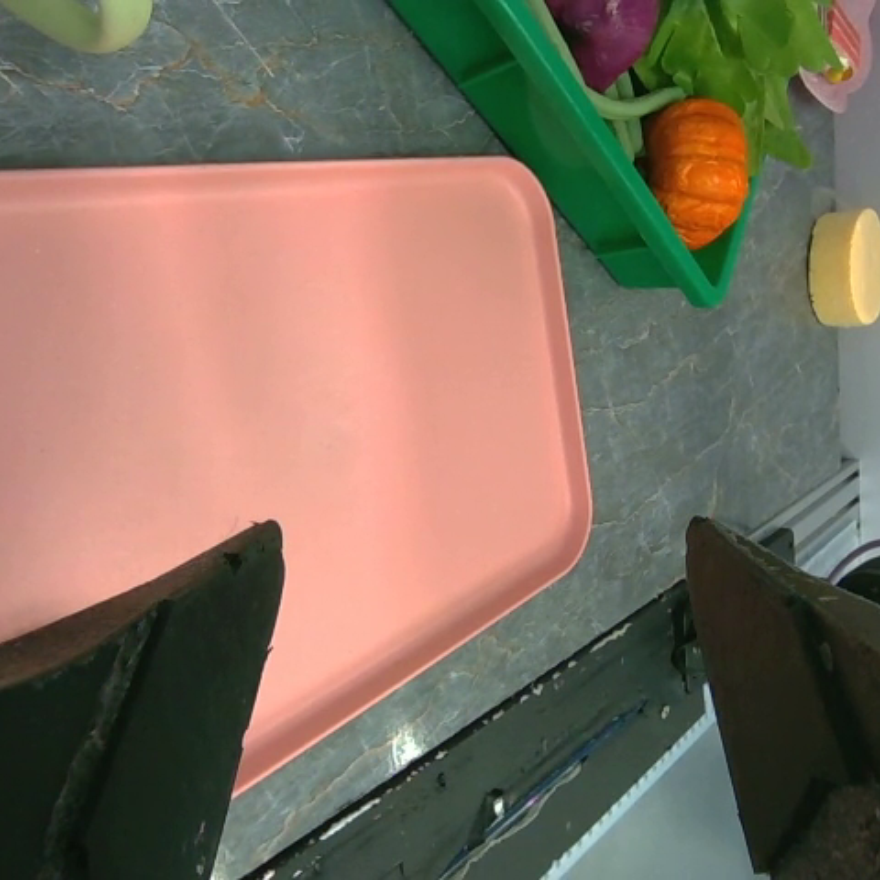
the pink tray located at (x=153, y=358) forward offset from the jaw tips along the tool axis: 4 inches.
the green basket located at (x=490, y=44) forward offset from the jaw tips along the tool axis: 9 inches.
the pink tray located at (x=153, y=358) left-right relation to gripper: Left.
